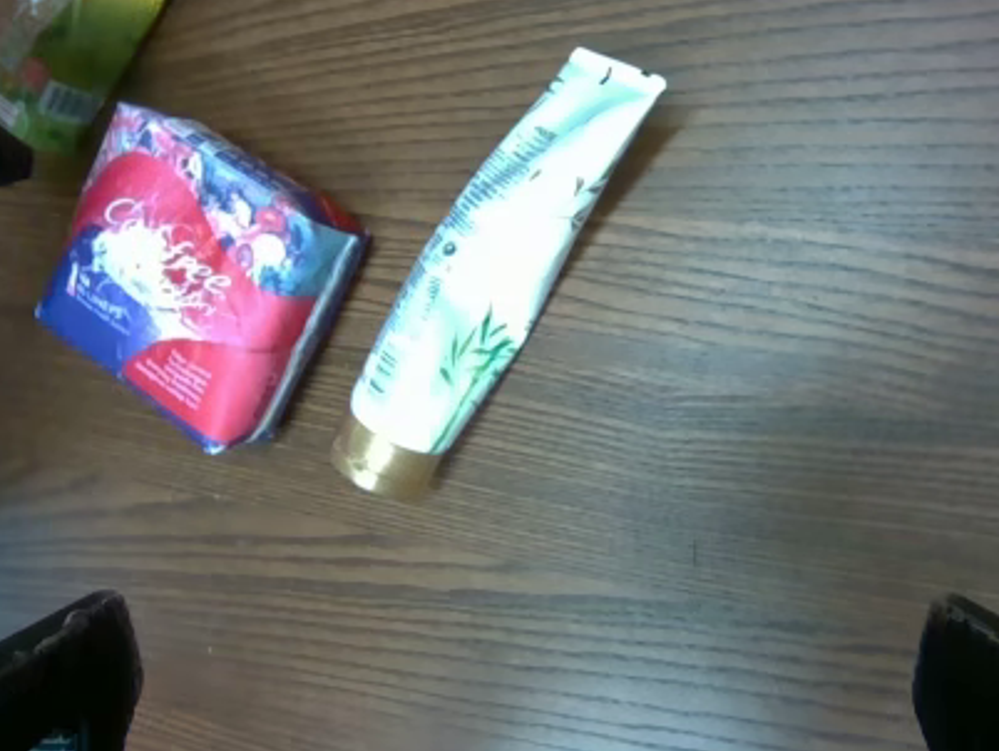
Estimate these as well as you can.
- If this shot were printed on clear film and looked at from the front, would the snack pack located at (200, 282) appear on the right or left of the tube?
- left
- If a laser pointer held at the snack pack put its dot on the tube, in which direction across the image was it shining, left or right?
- right
